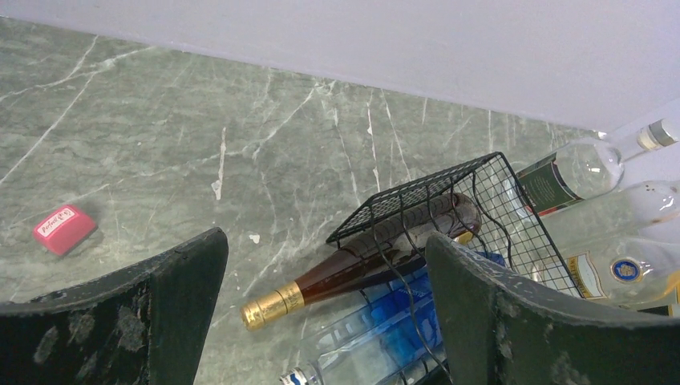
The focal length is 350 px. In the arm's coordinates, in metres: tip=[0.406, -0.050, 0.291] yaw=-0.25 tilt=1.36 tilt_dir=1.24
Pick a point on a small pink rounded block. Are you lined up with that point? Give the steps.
Small pink rounded block: pixel (65, 228)
Spot straight below the gripper: (248, 307)
Error right in the image ≈ -0.174 m
Error up in the image ≈ 0.059 m
Image right, in the arm's axes = (cos(yaw), sin(yaw)) = (cos(-0.25), sin(-0.25)) = (0.969, -0.247)
Image up, in the arm's axes = (-sin(yaw), cos(yaw)) = (0.247, 0.969)
Move = error right * image right + error up * image up = -0.174 * (0.969, -0.247) + 0.059 * (0.247, 0.969) = (-0.154, 0.100) m
Goal = tip + move = (0.406, -0.050) + (-0.154, 0.100) = (0.252, 0.050) m
Distance to move = sqrt((-0.154)^2 + 0.100^2) = 0.184 m
Lined up (within 0.02 m)? 0.184 >= 0.02, so no
